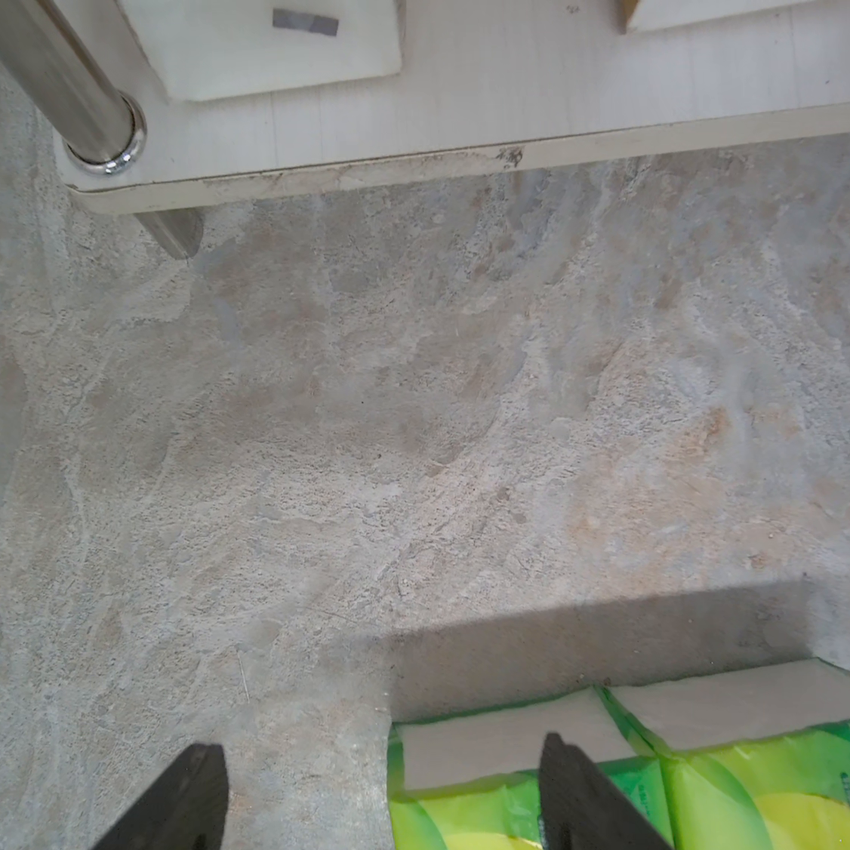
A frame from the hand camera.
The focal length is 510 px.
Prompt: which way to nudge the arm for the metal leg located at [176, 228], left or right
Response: left

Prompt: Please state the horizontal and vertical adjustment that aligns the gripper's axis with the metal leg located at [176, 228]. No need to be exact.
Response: left by 4in, up by 3in

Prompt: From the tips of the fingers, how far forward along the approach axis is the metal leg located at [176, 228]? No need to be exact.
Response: 7in

